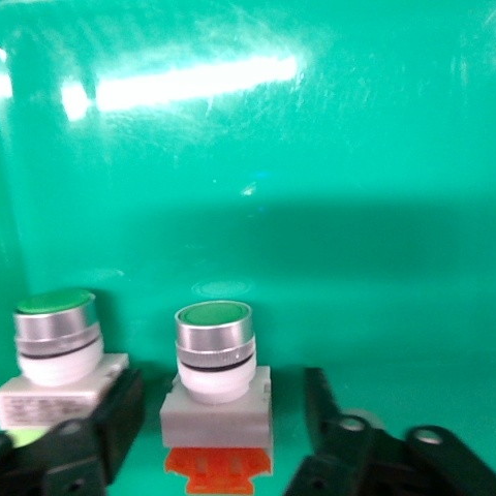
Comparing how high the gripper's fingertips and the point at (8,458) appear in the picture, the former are higher.
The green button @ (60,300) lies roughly 7.6 centimetres from the fingertips.
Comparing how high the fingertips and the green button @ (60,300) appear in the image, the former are lower.
